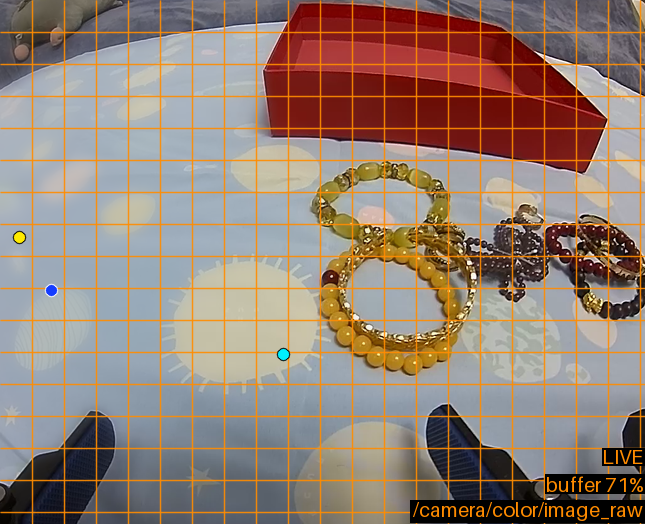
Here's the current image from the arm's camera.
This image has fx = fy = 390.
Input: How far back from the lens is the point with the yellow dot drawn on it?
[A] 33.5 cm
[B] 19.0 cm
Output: [B] 19.0 cm
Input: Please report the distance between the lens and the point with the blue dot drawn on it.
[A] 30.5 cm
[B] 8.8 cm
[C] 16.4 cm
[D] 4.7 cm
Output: [C] 16.4 cm
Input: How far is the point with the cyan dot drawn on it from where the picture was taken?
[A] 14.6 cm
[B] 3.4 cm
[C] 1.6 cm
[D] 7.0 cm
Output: [A] 14.6 cm
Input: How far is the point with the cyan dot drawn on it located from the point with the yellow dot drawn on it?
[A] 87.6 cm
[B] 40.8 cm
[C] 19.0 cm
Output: [C] 19.0 cm
